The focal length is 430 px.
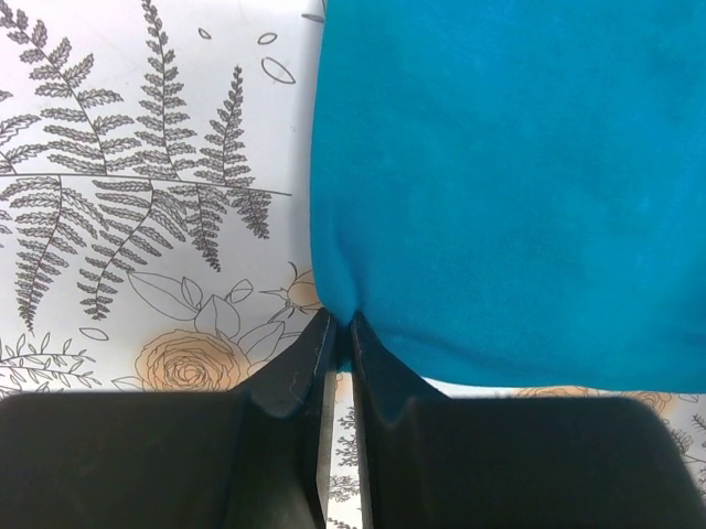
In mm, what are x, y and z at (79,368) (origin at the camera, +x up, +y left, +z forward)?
(-36, 94, 152)

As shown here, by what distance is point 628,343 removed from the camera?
0.163 m

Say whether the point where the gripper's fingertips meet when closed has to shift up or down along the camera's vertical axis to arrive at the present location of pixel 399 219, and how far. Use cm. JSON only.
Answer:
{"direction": "up", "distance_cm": 3.3}

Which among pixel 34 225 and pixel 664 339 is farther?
pixel 664 339

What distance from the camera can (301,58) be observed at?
0.114m

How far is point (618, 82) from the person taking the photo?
0.399ft

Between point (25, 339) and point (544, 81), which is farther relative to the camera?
point (25, 339)

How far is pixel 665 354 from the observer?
0.166 meters

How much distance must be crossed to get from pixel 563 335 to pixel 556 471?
0.145m

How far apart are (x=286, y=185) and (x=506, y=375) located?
10.9cm

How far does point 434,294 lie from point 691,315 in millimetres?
98

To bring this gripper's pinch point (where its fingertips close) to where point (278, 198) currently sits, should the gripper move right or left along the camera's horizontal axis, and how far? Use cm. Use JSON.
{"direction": "left", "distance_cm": 1.9}

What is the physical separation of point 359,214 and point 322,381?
2.12 inches

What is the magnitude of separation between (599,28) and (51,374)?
0.671 feet

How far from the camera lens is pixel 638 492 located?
0.029 meters

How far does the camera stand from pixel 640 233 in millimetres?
142

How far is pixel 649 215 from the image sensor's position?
140 millimetres

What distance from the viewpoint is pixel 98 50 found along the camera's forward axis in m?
0.109

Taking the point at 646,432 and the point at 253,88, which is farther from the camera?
the point at 253,88

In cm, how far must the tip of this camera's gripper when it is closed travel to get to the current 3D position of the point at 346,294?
1.0

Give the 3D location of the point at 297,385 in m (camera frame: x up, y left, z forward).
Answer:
(-0.022, 0.009, 0.083)

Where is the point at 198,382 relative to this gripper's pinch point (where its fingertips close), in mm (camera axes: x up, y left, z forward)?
(-24, 53, 10)

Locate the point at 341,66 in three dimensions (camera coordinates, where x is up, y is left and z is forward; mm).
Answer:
(54, 1, 116)

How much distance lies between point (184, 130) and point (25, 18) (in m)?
0.043

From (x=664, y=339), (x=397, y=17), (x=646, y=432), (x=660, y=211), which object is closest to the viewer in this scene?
(x=646, y=432)

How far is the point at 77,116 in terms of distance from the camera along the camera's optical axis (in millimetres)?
116

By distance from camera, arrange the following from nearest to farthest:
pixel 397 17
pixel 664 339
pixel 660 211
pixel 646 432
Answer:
pixel 646 432
pixel 397 17
pixel 660 211
pixel 664 339
